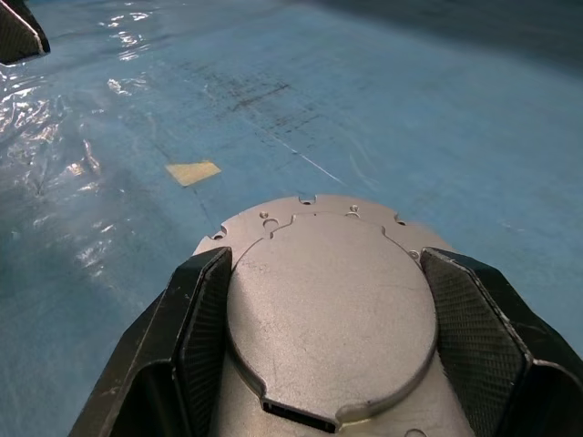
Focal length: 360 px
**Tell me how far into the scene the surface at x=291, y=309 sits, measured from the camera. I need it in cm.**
8.9 centimeters.

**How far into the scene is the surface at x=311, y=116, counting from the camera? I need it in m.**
0.253 meters.

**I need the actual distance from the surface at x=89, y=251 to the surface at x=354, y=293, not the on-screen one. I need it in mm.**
139 millimeters.

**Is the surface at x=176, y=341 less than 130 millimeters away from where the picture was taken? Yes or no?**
Yes.

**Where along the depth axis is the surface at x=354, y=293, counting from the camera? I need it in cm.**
9.2 centimeters.

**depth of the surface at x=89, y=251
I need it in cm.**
17.3 centimeters.

